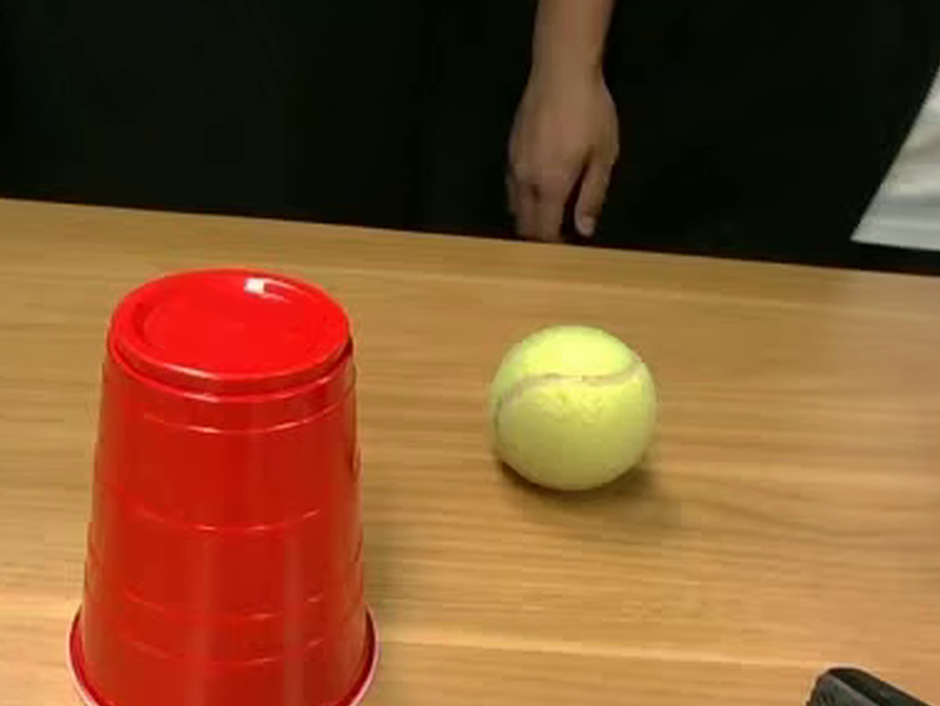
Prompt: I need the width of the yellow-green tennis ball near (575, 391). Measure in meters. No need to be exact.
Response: 0.06 m

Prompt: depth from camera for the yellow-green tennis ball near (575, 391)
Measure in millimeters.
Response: 355 mm

